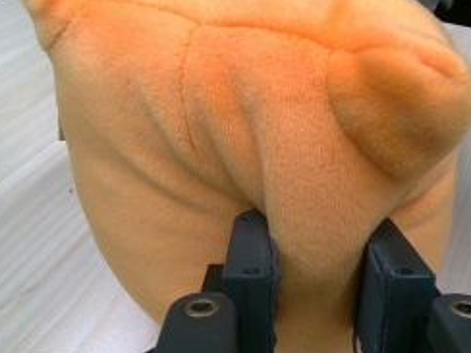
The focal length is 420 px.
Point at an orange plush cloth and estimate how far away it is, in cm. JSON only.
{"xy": [275, 103], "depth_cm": 8.6}
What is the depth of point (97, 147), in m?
0.105
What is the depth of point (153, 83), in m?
0.091
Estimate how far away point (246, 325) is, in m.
0.078
